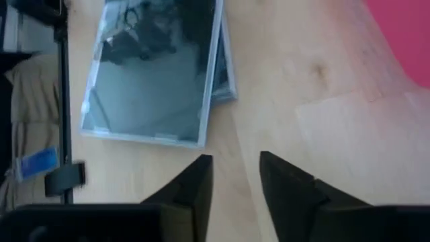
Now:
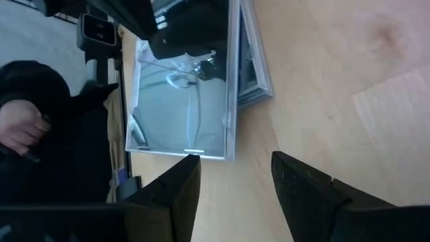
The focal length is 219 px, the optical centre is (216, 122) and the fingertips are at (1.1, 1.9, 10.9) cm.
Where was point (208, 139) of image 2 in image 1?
[179, 129]
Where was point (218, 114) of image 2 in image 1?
[189, 108]
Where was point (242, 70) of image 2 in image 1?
[216, 73]
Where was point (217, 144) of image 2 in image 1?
[191, 134]
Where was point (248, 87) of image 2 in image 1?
[219, 88]
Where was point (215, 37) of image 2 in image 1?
[195, 40]
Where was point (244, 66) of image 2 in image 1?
[218, 71]
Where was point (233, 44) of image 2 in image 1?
[213, 51]
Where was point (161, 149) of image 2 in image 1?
[125, 135]
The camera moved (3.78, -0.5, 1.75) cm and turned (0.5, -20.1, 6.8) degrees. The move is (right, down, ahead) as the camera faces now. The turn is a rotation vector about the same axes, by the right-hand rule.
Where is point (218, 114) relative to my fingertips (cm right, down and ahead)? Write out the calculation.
In image 1: (189, 108)
Lens distortion: small
Without the rotation = (189, 108) rotated by (-0.5, 20.1, -6.8) degrees = (265, 108)
Parallax in x = 265 - 218 = 47 px
Pixels from centre = 265 - 216 = 49 px
Depth = (focal length × move right - pixels from centre × move ahead) / parallax = (219 × 3.78 - 49 × 1.75) / 47 = (827.82 - 85.75) / 47 = 742.07 / 47 = 15.8 cm
Right of the camera = (x - centre x) × depth / focal length = (218 - 216) × 15.8 / 219 = 0.1 cm
Down from the camera = (y - centre y) × depth / focal length = (114 - 122) × 15.8 / 219 = -0.6 cm
From the fingertips = (right, down, depth) - fingertips = (0.1, -0.6, 15.8) - (1.1, 1.9, 10.9) = (-1.0, -2.5, 4.9) cm
If I closed now, would that point be between the fingertips? no
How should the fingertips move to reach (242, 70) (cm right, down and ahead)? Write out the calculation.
In image 1: (216, 73)
Lens distortion: small
Without the rotation = (216, 73) rotated by (-0.5, 20.1, -6.8) degrees = (290, 68)
Parallax in x = 290 - 242 = 48 px
Pixels from centre = 290 - 216 = 74 px
Depth = (focal length × move right - pixels from centre × move ahead) / parallax = (219 × 3.78 - 74 × 1.75) / 48 = (827.82 - 129.5) / 48 = 698.32 / 48 = 14.5 cm
Right of the camera = (x - centre x) × depth / focal length = (242 - 216) × 14.5 / 219 = 1.7 cm
Down from the camera = (y - centre y) × depth / focal length = (70 - 122) × 14.5 / 219 = -3.4 cm
From the fingertips = (right, down, depth) - fingertips = (1.7, -3.4, 14.5) - (1.1, 1.9, 10.9) = (0.6, -5.3, 3.6) cm
If I closed now, would that point be between the fingertips? no
